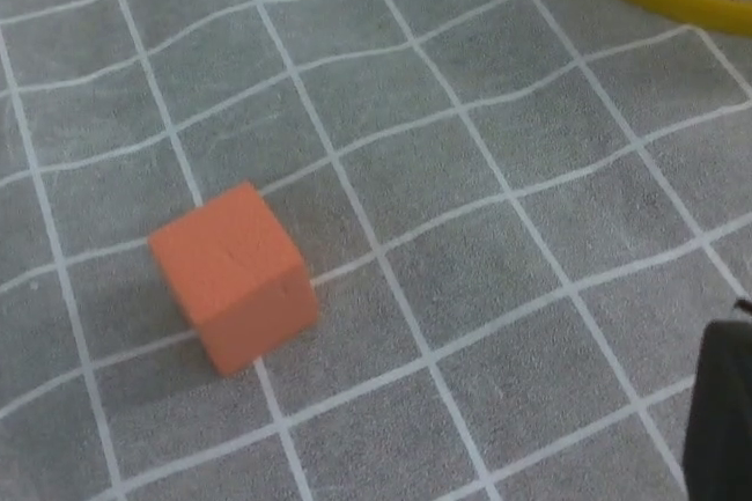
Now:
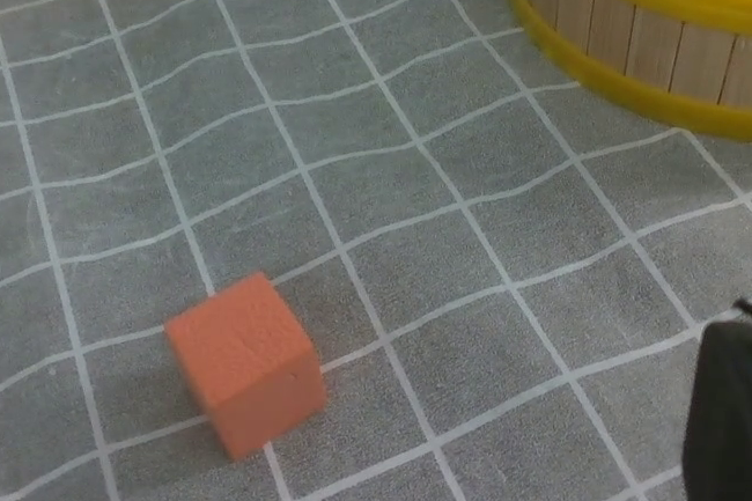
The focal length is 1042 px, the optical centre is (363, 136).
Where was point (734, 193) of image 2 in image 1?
[746, 95]
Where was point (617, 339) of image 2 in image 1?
[620, 250]
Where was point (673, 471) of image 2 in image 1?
[677, 391]
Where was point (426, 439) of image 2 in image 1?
[421, 353]
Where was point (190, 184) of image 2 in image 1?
[174, 88]
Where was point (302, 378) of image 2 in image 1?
[291, 294]
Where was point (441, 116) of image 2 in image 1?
[439, 14]
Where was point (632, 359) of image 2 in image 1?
[635, 270]
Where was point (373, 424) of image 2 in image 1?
[365, 338]
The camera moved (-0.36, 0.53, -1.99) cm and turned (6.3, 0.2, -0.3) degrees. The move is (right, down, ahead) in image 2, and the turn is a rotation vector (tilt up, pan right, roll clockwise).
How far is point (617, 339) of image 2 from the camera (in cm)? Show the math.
Same point in image 1: (620, 250)
Lens distortion: small
Without the rotation = (620, 250) rotated by (-6.3, -0.2, 0.3) degrees = (620, 369)
Shift in y = 369 − 339 = 30 px
Pixels from centre = 369 − 136 = 233 px
Depth = (focal length × move down − pixels from centre × move ahead) / shift = (1042 × 0.53 − 233 × (-1.99)) / 30 = (552.26 − (-463.67)) / 30 = 1015.93 / 30 = 33.9 cm
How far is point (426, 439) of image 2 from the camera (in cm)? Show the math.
Same point in image 1: (421, 353)
Lens distortion: small
Without the rotation = (421, 353) rotated by (-6.3, -0.2, 0.3) degrees = (418, 476)
Shift in y = 476 − 439 = 37 px
Pixels from centre = 476 − 136 = 340 px
Depth = (focal length × move down − pixels from centre × move ahead) / shift = (1042 × 0.53 − 340 × (-1.99)) / 37 = (552.26 − (-676.6)) / 37 = 1228.86 / 37 = 33.2 cm
